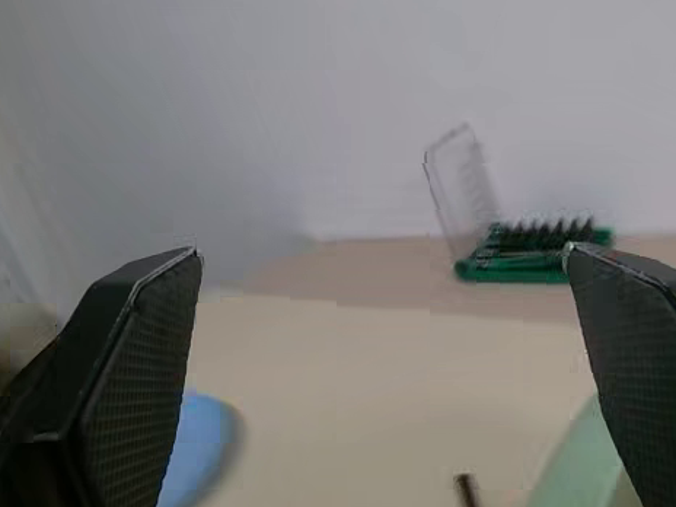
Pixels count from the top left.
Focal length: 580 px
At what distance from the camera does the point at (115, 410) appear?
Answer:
About 65 millimetres.
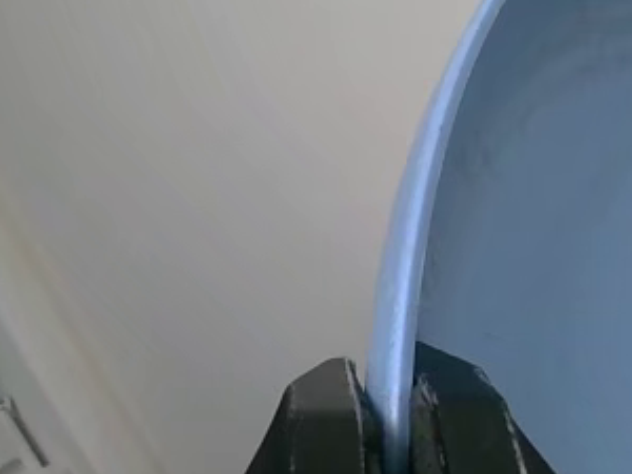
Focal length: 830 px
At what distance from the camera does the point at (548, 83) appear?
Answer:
About 135 millimetres.
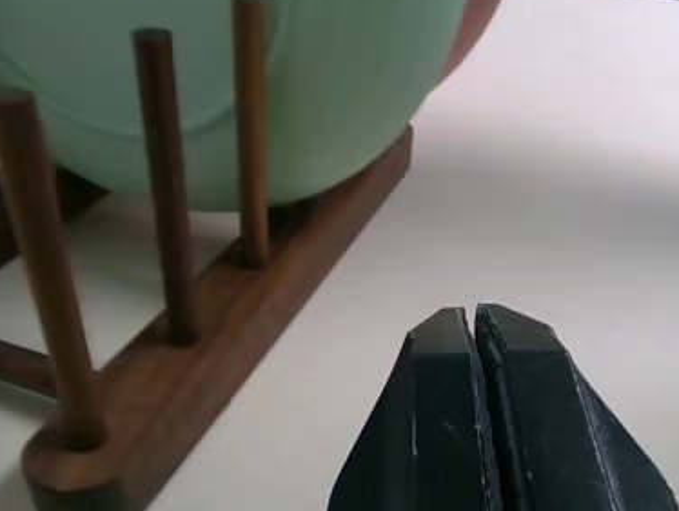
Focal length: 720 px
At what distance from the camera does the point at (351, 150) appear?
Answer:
About 204 millimetres.
